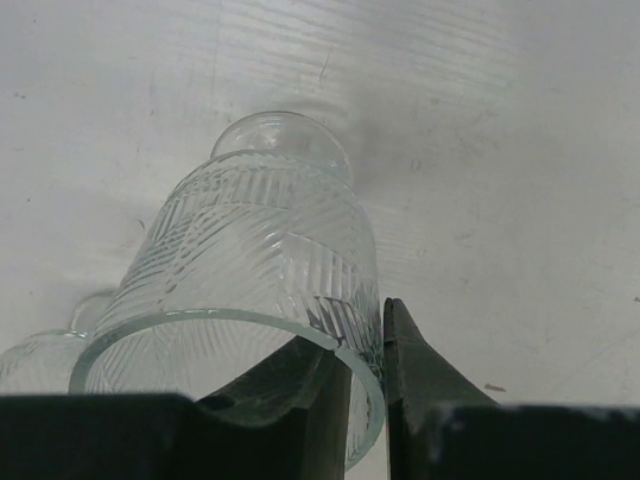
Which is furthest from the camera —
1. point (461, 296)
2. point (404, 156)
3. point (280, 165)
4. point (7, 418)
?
point (461, 296)

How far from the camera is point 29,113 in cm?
24.7

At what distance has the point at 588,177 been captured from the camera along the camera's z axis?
0.738 ft

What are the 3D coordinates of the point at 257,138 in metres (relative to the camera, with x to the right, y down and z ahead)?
(-0.026, -0.043, 0.225)

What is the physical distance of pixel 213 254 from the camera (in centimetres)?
12.1

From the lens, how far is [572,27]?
204mm

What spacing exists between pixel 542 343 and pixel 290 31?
0.647ft

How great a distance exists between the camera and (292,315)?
109 mm

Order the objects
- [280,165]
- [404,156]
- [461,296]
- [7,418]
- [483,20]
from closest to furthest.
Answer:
[7,418] < [280,165] < [483,20] < [404,156] < [461,296]

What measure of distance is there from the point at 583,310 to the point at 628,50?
0.414 feet

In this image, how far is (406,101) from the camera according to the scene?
0.733 feet

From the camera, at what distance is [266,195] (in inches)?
5.52

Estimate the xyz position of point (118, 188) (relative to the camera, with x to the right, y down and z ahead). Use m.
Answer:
(-0.094, -0.024, 0.255)

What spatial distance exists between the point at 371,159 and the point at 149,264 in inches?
5.20

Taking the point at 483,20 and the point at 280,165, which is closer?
the point at 280,165

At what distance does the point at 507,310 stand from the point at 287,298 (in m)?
0.178

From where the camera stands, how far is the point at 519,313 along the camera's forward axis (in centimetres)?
25.5

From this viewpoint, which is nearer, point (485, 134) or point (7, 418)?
point (7, 418)

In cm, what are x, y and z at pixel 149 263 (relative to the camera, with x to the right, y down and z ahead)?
(-4.0, 0.6, 12.8)

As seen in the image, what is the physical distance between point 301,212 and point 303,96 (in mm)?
106

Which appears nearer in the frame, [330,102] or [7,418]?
[7,418]

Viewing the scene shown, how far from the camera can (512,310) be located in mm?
255

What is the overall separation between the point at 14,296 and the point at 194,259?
20.9cm
